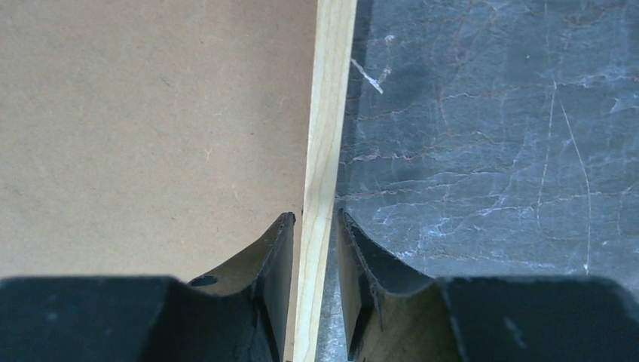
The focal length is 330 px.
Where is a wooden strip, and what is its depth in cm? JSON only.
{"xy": [318, 196], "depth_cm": 16.5}
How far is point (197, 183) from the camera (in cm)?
18.1
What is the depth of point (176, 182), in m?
0.182
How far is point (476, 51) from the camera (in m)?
0.140
